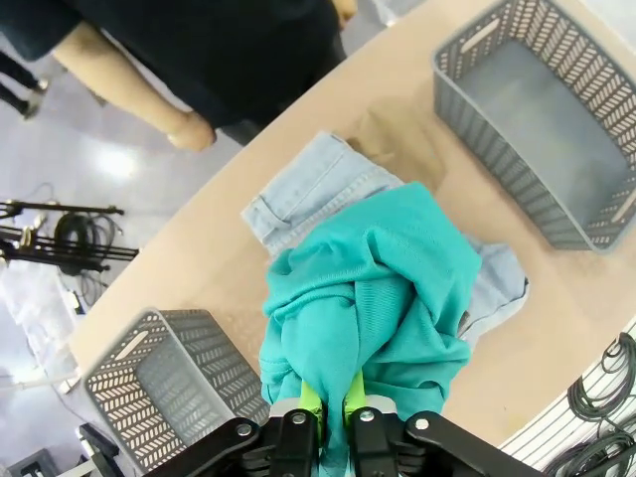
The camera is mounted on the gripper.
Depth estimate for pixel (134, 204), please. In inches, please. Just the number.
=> 56.3
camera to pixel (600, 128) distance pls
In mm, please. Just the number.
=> 420
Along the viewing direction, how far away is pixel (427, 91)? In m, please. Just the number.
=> 0.473
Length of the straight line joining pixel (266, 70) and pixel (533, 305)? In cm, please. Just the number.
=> 52.2
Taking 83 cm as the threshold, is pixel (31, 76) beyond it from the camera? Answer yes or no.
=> yes
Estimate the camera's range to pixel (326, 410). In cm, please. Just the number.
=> 10.6
